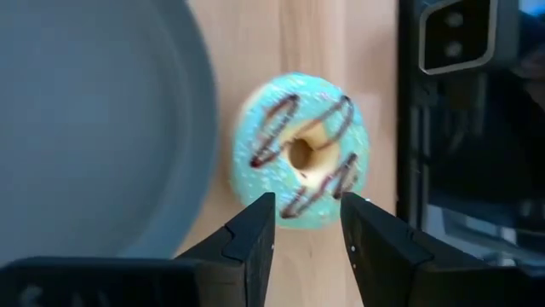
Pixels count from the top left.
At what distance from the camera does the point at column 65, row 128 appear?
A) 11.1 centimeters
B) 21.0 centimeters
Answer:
A) 11.1 centimeters
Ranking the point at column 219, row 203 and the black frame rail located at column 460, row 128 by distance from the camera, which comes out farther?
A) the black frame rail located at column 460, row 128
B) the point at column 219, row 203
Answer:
A) the black frame rail located at column 460, row 128
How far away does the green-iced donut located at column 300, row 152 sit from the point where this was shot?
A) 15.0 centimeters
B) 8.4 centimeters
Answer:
A) 15.0 centimeters
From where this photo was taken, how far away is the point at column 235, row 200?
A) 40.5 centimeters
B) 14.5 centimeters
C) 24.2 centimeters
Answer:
B) 14.5 centimeters
